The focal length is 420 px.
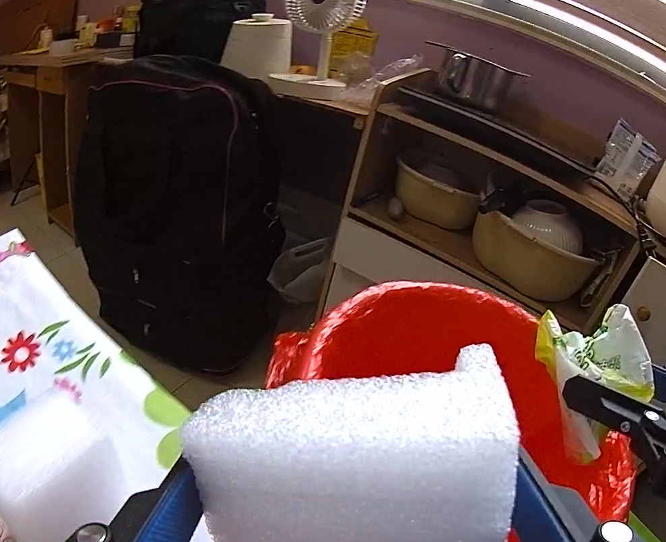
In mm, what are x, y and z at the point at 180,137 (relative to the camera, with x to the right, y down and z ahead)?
(-282, -256, 717)

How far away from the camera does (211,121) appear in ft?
2.31

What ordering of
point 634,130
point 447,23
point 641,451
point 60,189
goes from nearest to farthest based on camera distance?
point 641,451, point 634,130, point 447,23, point 60,189

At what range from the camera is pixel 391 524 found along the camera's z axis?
0.256ft

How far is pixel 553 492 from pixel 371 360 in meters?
0.28

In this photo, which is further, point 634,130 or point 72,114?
point 72,114

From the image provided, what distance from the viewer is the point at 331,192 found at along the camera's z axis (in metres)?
1.19

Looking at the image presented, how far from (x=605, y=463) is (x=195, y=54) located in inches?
40.28

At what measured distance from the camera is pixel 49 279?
1.069ft

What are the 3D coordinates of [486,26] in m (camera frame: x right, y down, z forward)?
(0.330, -0.571, 0.785)

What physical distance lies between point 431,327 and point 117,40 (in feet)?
4.64

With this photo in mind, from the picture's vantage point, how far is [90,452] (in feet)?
0.48

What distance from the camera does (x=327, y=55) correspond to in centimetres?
83.0

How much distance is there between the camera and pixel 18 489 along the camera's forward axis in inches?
4.67

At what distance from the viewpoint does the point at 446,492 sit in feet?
0.25

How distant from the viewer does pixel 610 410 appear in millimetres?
150

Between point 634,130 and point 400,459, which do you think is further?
point 634,130

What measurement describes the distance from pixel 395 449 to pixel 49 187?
182.8 cm

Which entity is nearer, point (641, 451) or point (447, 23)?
point (641, 451)

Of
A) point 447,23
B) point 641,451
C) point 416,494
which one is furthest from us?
point 447,23

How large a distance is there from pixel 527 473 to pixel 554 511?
1.4cm

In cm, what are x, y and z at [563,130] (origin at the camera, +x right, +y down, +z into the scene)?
(48.8, -32.5, 77.2)

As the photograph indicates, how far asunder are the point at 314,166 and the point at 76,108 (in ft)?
2.71
